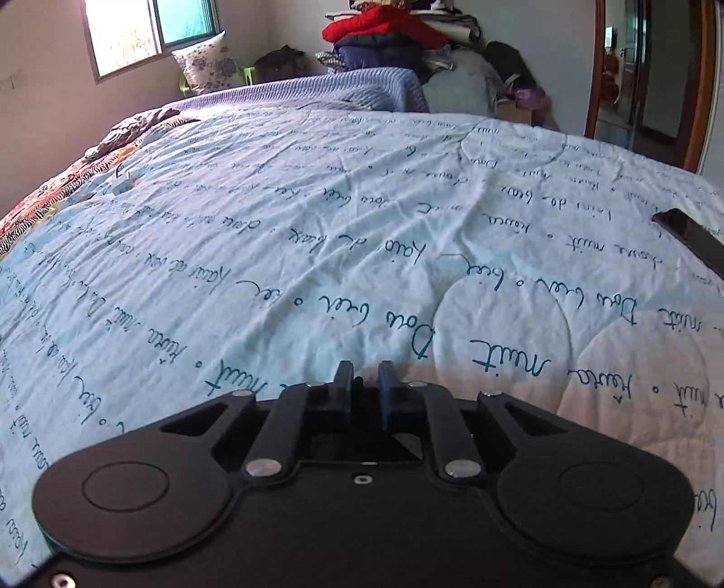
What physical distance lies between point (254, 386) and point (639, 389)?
0.218 m

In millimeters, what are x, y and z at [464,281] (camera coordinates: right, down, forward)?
(66, -7, 217)

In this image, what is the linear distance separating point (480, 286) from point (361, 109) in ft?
2.448

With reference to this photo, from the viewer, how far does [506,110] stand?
65.81 inches

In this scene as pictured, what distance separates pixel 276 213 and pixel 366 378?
19.9cm

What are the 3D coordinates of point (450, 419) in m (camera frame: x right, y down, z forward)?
(0.021, 0.031, 0.075)

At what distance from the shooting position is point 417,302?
8.16 inches

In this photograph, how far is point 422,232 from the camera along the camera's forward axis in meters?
0.260

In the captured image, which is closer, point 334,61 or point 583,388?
point 583,388

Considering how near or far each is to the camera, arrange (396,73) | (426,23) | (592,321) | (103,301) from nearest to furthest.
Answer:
(592,321)
(103,301)
(396,73)
(426,23)

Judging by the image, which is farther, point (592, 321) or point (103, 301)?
point (103, 301)

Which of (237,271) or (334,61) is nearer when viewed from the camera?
(237,271)

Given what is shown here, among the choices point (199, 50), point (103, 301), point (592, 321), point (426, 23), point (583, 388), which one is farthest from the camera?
point (199, 50)

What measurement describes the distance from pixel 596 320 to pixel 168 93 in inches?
104.37

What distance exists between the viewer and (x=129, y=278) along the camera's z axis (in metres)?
0.262

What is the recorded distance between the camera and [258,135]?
53.1cm

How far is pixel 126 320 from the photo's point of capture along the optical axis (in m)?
0.222

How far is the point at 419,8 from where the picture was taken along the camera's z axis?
1.413 m

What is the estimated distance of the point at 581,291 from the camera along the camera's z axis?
19.6 cm

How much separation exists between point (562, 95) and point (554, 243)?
2.270 meters

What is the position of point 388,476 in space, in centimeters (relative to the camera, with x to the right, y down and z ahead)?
(0.4, 3.4, 5.5)

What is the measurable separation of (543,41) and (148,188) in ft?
7.715

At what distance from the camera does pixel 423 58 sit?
1552mm
